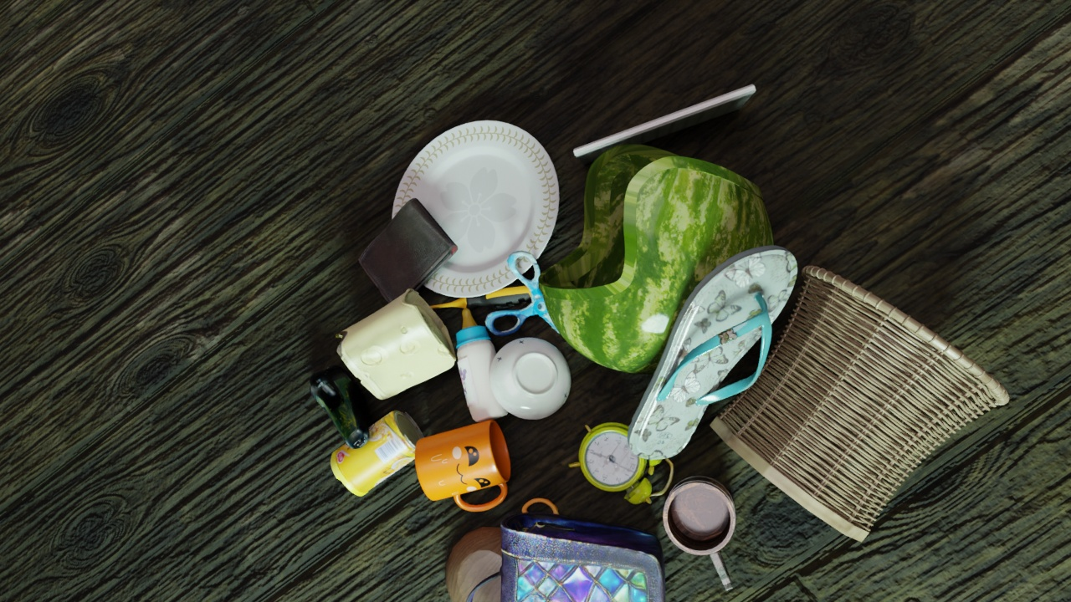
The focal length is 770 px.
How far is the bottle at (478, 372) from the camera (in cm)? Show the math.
Opposite edges: (468, 324), (486, 420)
Real span: about 12.3 cm
Span in the image = sqrt((486 - 468)^2 + (420 - 324)^2) = 98 px
Distance = focal length * real span / span in the image = 770 * 12.3 / 98 = 96.6 cm
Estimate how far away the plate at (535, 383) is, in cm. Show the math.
Opposite edges: (530, 337), (530, 419)
Real span: about 10.1 cm
Span in the image = 419 - 337 = 82 px
Distance = focal length * real span / span in the image = 770 * 10.1 / 82 = 94.8 cm
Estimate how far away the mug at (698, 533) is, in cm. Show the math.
Opposite edges: (687, 478), (730, 590)
Real span: about 13.2 cm
Span in the image = sqrt((730 - 687)^2 + (590 - 478)^2) = 120 px
Distance = focal length * real span / span in the image = 770 * 13.2 / 120 = 84.7 cm
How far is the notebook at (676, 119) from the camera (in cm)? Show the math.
Opposite edges: (575, 157), (756, 91)
Real span: about 23.2 cm
Span in the image = sqrt((756 - 575)^2 + (157 - 91)^2) = 193 px
Distance = focal length * real span / span in the image = 770 * 23.2 / 193 = 92.6 cm
